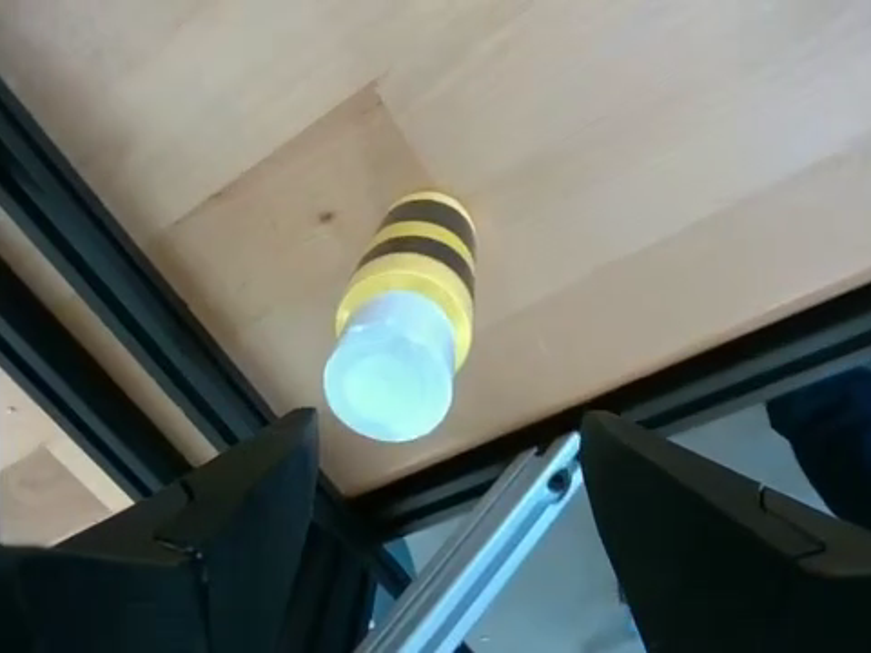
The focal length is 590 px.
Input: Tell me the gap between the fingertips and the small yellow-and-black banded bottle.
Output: About 2.5 cm.
